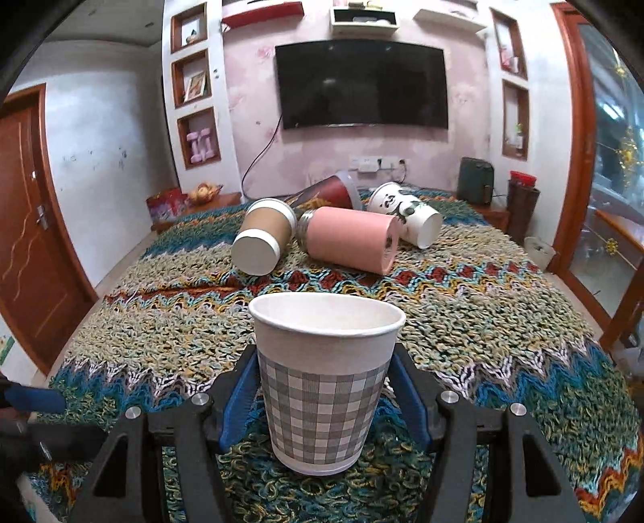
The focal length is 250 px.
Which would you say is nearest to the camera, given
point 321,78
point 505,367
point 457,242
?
point 505,367

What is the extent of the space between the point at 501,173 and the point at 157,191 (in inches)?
132.95

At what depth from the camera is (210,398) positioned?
0.07 m

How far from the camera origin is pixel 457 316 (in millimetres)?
200

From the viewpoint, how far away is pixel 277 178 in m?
1.54

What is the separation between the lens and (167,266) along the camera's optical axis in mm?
327

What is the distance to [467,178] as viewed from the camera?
4.216ft

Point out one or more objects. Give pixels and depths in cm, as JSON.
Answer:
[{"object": "checked cup", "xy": [324, 386], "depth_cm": 8.2}, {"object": "dark television", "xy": [362, 85], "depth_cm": 112.6}, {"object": "knitted blanket", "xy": [503, 322], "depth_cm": 18.8}, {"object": "pink flask", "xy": [354, 239], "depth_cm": 24.2}, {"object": "brown cup", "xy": [262, 237], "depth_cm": 24.2}, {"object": "red cup", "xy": [330, 193], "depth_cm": 32.8}]

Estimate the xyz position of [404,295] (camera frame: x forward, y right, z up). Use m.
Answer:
(0.237, 0.077, -0.011)

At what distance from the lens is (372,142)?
4.566 feet

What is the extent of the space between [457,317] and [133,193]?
288.4 cm

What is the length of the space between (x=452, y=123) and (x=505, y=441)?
1.85 metres

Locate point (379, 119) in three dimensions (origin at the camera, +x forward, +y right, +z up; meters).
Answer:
(1.257, 0.328, 1.009)

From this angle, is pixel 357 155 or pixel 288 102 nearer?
pixel 288 102

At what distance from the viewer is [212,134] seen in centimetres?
127.1

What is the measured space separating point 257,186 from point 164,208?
0.67 m

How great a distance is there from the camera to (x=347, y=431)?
0.09m

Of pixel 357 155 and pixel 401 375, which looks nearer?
pixel 401 375
